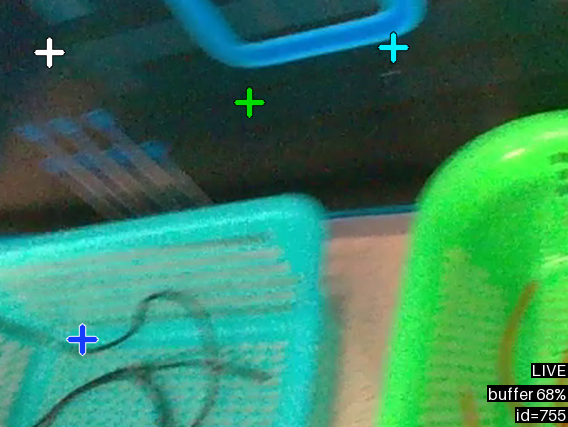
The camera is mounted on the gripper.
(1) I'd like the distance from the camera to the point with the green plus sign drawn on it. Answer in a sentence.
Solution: Its depth is about 431 mm.
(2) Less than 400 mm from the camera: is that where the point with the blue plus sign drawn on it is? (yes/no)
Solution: No.
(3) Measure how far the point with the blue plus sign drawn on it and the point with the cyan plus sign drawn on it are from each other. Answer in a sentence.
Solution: They're about 354 mm apart.
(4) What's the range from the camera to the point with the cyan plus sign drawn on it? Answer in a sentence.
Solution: The depth is 358 mm.
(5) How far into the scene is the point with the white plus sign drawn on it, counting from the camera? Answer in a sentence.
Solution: Its depth is about 438 mm.
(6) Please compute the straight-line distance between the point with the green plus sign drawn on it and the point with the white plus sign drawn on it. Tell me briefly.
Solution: About 132 mm apart.
